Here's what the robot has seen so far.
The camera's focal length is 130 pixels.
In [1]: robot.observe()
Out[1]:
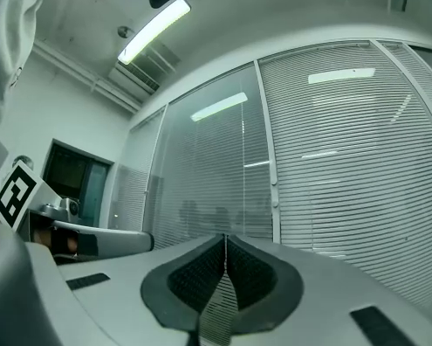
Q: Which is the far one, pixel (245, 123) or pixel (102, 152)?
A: That's pixel (102, 152).
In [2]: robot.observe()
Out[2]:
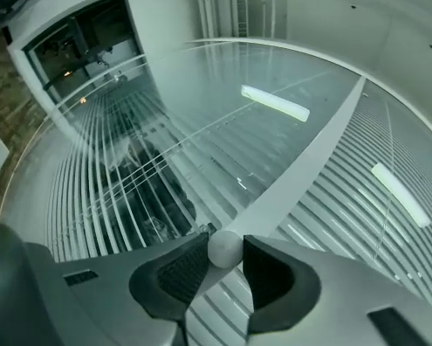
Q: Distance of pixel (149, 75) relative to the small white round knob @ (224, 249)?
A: Somewhere around 775 mm.
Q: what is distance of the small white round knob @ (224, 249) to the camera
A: 105 mm or so.
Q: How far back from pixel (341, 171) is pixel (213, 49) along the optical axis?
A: Something like 586 mm.
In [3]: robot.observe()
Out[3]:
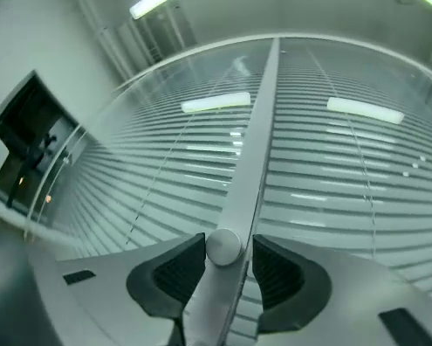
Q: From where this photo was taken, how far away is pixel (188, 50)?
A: Estimated at 1135 mm.
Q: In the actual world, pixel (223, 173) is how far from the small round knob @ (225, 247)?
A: They're about 108 mm apart.
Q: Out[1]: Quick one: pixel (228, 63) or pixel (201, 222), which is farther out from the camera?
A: I'd go with pixel (228, 63).
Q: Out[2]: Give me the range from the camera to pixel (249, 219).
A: Roughly 114 mm from the viewpoint.
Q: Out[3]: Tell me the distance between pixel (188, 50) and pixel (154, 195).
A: I'd say 1679 mm.
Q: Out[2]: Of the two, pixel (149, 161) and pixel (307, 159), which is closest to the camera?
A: That's pixel (307, 159).
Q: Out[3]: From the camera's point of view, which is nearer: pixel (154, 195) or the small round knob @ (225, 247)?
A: Should be the small round knob @ (225, 247).
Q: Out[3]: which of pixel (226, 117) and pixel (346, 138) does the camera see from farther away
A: Farther: pixel (226, 117)
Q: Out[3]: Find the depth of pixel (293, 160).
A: Close to 164 mm.
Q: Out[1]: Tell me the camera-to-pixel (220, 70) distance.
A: Roughly 1176 mm from the viewpoint.
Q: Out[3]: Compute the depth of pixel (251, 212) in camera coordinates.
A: It's about 114 mm away.
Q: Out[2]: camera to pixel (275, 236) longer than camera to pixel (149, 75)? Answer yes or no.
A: no
